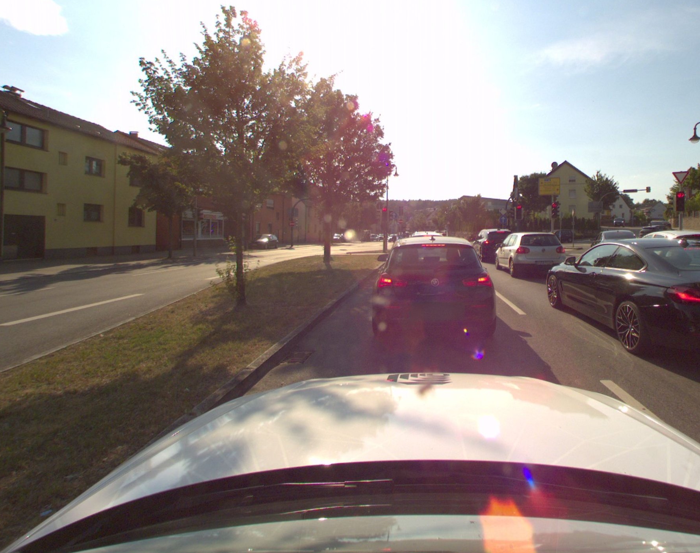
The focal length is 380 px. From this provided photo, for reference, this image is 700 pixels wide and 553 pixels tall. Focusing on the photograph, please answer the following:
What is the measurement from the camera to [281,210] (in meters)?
54.5

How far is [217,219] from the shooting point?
39.2 meters

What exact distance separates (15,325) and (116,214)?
2190 cm

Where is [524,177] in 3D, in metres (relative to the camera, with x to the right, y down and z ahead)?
(25.06, -13.83, 50.02)

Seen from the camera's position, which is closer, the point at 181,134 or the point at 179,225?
the point at 181,134

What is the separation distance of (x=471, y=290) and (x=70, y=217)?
84.0 ft

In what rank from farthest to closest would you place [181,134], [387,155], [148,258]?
1. [148,258]
2. [387,155]
3. [181,134]

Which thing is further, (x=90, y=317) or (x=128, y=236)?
(x=128, y=236)

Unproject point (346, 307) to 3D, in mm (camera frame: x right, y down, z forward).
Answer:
(-3, 582, 7878)

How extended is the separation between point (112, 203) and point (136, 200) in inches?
155

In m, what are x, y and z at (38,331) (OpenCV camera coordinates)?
(-4.78, 0.78, 7.08)

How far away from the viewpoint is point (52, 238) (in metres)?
23.0

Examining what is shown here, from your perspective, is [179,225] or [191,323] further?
[179,225]

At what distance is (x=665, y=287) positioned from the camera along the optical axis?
3.66 metres

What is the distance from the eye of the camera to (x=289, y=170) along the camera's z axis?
7.11 metres

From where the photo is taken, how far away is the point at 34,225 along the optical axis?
2220cm

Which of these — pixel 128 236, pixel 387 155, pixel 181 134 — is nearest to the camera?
pixel 181 134

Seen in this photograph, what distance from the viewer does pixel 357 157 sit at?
608 inches

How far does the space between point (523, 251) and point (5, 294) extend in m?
14.6

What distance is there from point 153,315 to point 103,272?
12.5 metres

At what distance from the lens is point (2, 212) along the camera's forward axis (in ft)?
66.6

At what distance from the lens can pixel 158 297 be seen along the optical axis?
10219mm

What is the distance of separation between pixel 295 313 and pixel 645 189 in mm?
54592
